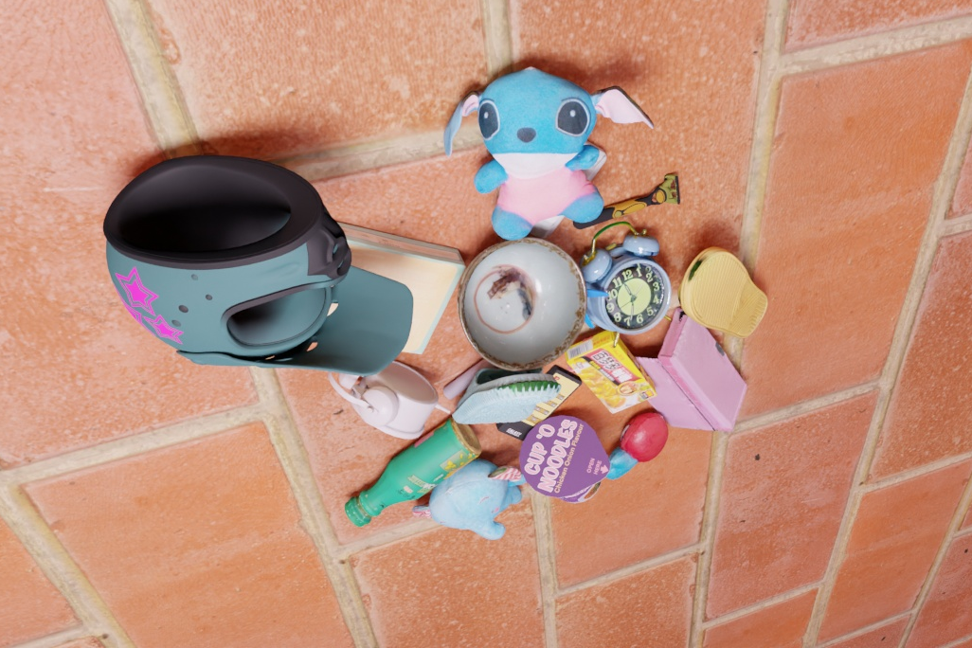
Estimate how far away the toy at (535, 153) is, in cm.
95.0
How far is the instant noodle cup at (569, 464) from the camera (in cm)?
130.7
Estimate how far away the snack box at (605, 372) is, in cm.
123.0
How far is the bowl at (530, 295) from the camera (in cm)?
106.1
